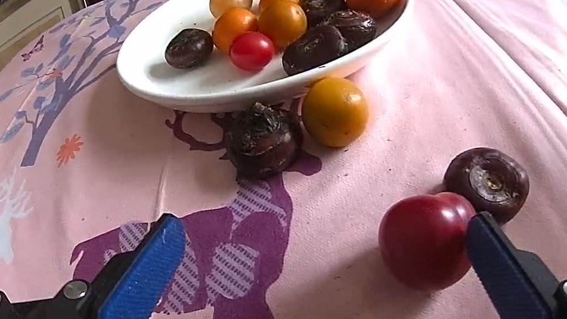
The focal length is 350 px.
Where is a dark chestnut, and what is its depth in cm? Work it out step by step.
Position in the image: (265, 140)
Edges: (228, 142), (302, 140)
Apparent size = sqrt((302 - 228)^2 + (142 - 140)^2) = 74 px
Physical size: about 4.0 cm
Depth = focal length * physical size / apparent size = 350 * 4.0 / 74 = 18.9 cm
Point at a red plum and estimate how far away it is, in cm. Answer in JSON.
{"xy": [422, 241], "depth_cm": 11.3}
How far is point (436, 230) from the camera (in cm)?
11.3
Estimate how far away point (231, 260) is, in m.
0.152
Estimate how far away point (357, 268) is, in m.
0.142
